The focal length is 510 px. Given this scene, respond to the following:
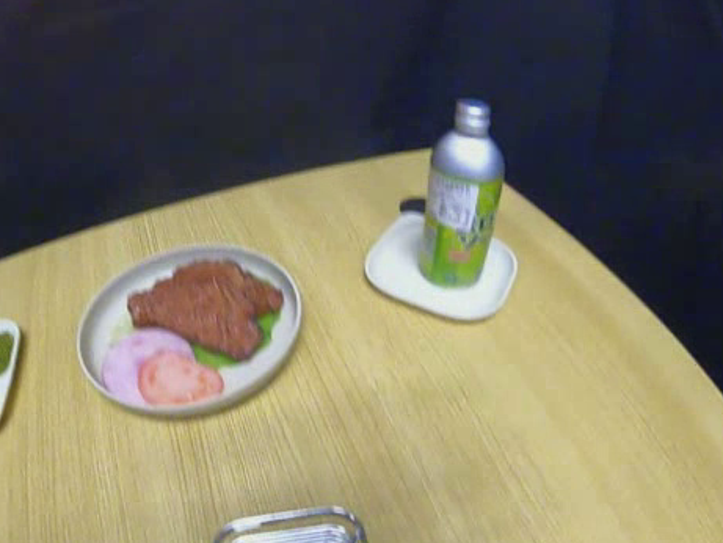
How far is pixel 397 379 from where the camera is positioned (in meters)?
0.401

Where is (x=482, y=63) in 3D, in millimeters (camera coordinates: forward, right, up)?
(716, 201, 368)

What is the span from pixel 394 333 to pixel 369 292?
0.064m

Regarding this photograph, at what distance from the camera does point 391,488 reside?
0.322 metres

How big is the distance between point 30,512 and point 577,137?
38.67 inches

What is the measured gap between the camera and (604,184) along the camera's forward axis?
78.5 centimetres

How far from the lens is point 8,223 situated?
24.05 inches

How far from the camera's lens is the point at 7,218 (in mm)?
605

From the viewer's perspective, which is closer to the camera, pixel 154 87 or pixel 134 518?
pixel 134 518

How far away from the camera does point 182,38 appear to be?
1.805 ft

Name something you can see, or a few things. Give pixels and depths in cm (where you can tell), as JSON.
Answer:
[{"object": "bottle", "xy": [463, 193], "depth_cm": 38.1}, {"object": "wire cutlery holder", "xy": [316, 540]}]

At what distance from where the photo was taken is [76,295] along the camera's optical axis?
19.75 inches

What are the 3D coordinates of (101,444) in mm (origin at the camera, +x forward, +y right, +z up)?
(345, -203, -154)

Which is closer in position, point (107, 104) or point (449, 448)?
point (449, 448)

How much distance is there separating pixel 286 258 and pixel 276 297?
0.093 m

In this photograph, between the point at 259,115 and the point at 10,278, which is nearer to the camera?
the point at 10,278

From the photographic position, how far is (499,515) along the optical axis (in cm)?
30.3

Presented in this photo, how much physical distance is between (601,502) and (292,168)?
2.013 ft
